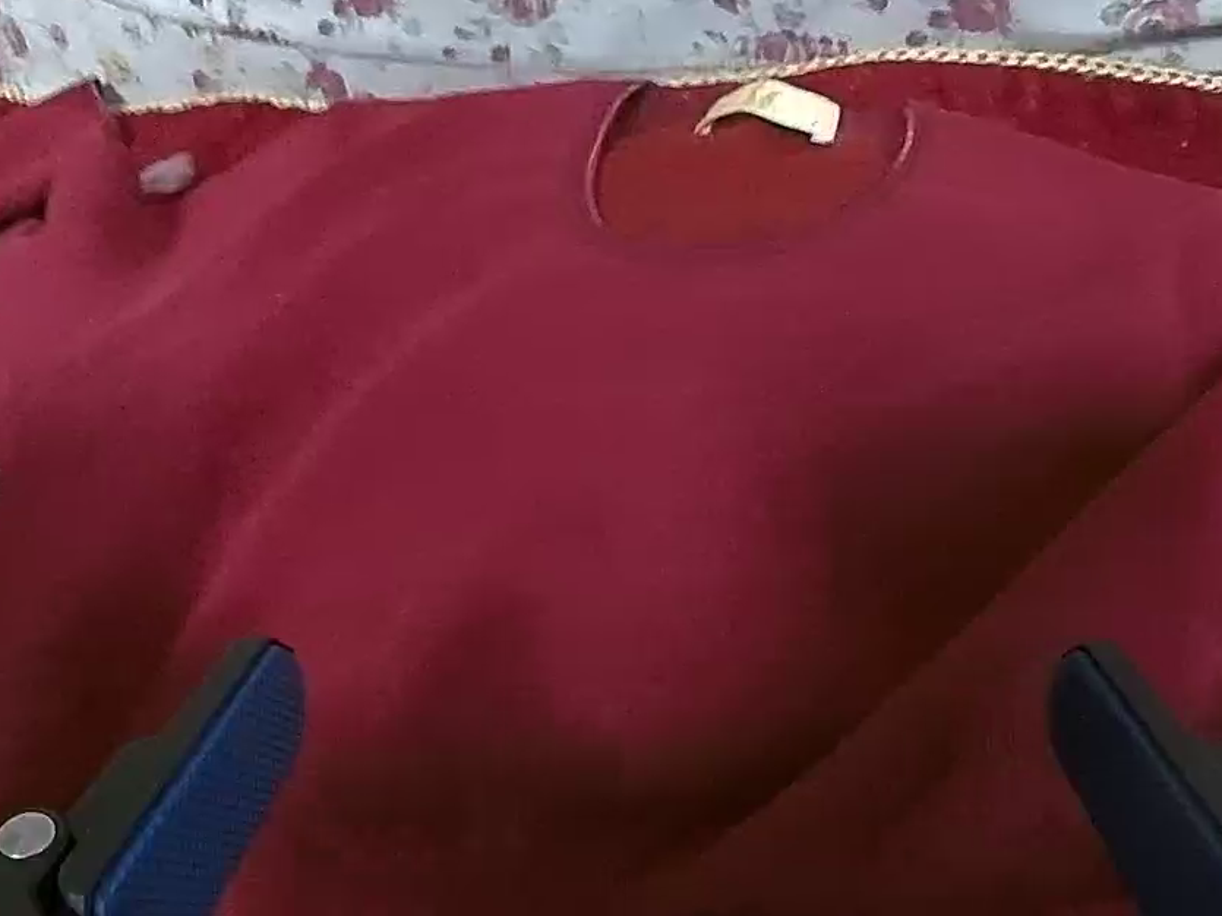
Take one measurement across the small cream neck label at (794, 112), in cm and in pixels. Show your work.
Actual size: about 4.5 cm
Edges: (712, 105), (840, 116)
Size in the image = sqrt((840 - 712)^2 + (116 - 105)^2) = 128 px
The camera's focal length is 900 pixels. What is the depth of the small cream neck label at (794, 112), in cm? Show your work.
Depth = focal length * actual size / size in the image = 900 * 4.5 / 128 = 31.6 cm
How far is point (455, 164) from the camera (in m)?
0.293
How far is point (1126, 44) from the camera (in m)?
0.308
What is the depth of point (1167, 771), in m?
0.077
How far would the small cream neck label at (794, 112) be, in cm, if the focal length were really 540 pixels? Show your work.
Depth = focal length * actual size / size in the image = 540 * 4.5 / 128 = 19.0 cm
